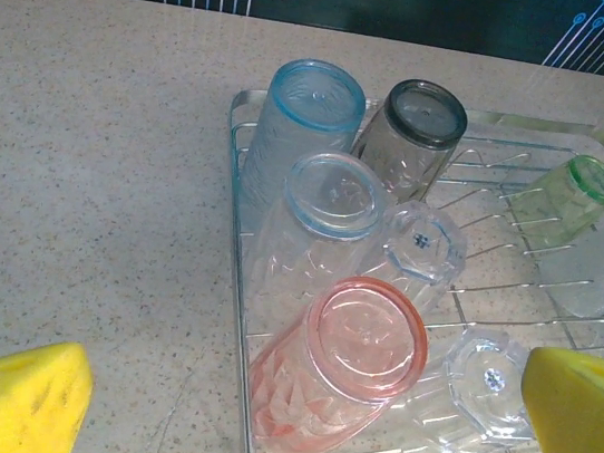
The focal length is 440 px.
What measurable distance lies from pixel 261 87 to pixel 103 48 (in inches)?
7.37

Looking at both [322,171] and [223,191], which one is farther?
[223,191]

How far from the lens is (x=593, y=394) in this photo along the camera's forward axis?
73 mm

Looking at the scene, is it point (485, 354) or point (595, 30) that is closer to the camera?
point (485, 354)

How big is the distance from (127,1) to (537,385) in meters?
0.621

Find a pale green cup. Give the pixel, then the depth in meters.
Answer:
(566, 194), 0.415 meters

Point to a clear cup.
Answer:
[421, 250]

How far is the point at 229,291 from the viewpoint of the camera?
1.226ft

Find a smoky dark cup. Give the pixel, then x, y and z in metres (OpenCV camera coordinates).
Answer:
(416, 133), at (0.077, -0.063, 0.290)

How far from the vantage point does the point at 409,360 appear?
20.4 centimetres

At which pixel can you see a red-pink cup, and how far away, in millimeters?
[332,373], 193 millimeters

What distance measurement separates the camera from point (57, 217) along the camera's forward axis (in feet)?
1.215

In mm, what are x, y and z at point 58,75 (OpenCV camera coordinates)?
(-261, -161, 452)

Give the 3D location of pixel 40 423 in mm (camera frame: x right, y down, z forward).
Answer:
(-48, 36, 79)

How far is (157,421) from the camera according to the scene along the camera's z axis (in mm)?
310

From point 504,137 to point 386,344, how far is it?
0.479 metres

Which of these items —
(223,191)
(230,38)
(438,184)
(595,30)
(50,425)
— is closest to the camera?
(50,425)

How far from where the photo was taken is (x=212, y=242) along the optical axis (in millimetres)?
394

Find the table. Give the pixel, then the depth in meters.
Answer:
[76, 166], 0.400 meters

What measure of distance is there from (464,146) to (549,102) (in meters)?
0.227

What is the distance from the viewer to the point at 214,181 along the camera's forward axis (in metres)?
0.430

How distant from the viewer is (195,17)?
0.561 metres
